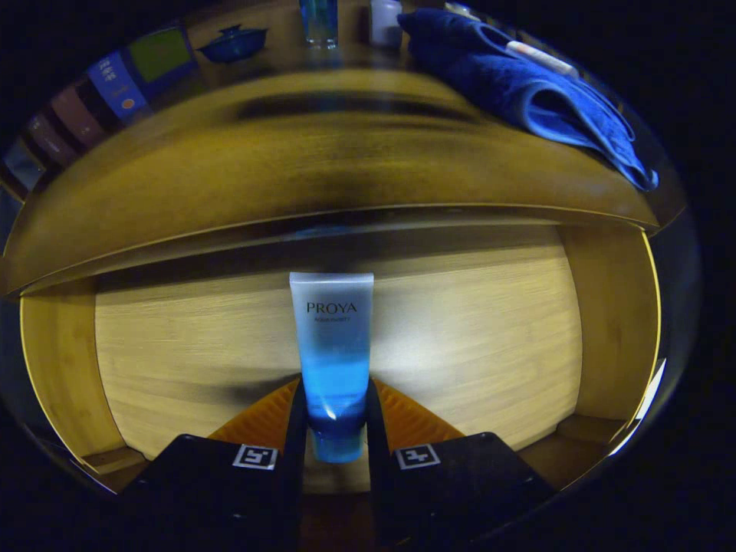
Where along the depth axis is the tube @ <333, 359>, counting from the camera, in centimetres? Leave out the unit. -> 10.5
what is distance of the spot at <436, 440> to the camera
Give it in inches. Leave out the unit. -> 2.9
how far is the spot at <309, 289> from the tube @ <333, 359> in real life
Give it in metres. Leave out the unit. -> 0.039
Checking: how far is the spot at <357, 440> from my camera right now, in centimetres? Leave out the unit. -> 11.2
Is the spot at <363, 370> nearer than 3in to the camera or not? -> Nope
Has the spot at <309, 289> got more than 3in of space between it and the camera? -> Yep
